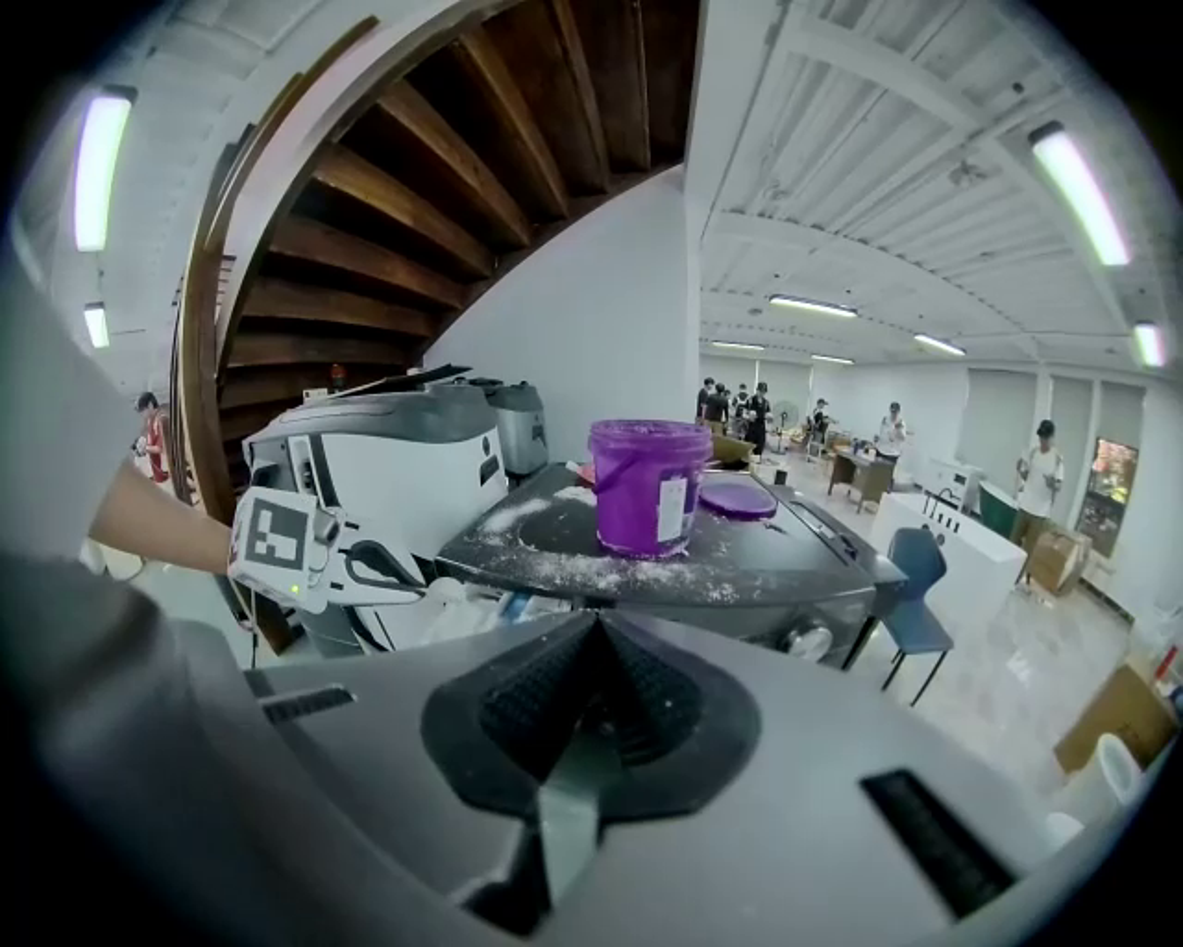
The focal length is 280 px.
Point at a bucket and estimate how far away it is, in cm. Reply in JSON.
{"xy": [647, 461], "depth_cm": 30.9}
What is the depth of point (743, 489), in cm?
59.1
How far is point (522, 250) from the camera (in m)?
1.356
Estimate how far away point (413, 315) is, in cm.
137.1
